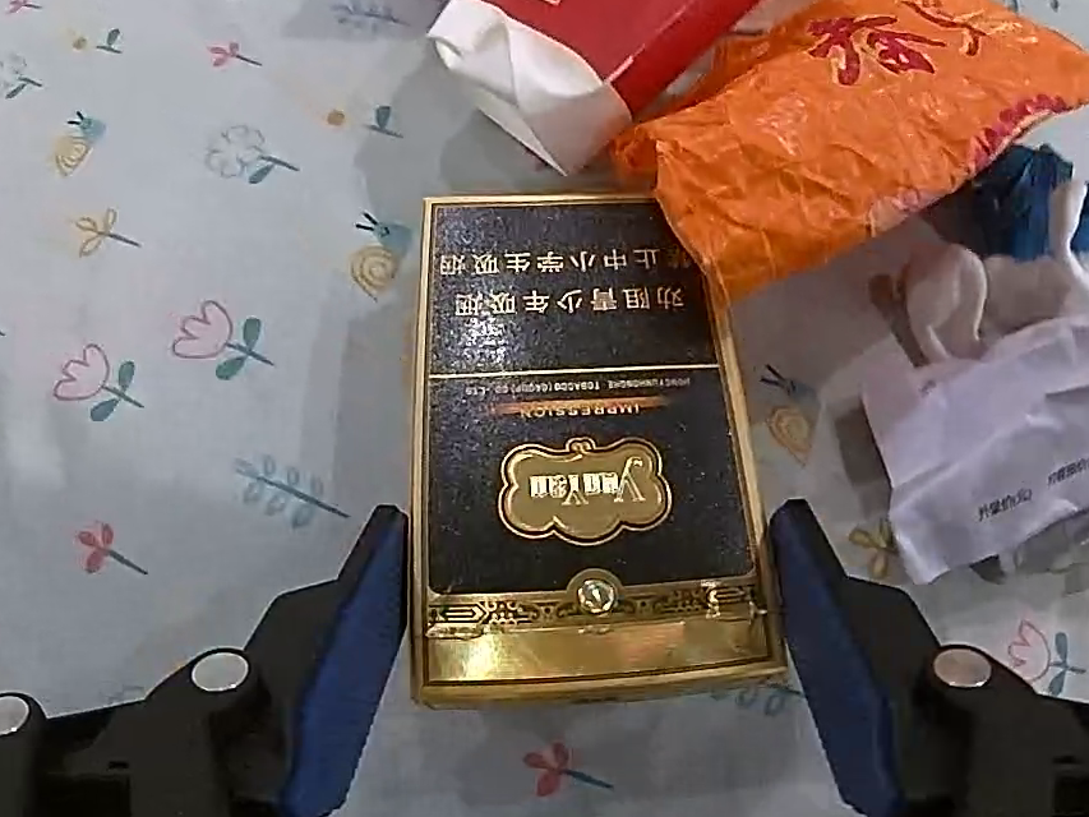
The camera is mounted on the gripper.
Width of the small gold box near (x=586, y=504) please. In cm, please. Reply in plain English. -> The small gold box near (x=586, y=504): about 5.3 centimetres.
Determine the distance from the orange wrapper near (x=827, y=124) to the small gold box near (x=586, y=504). In cm, please. Reply in plain English. -> Best guess: 8.1 centimetres.
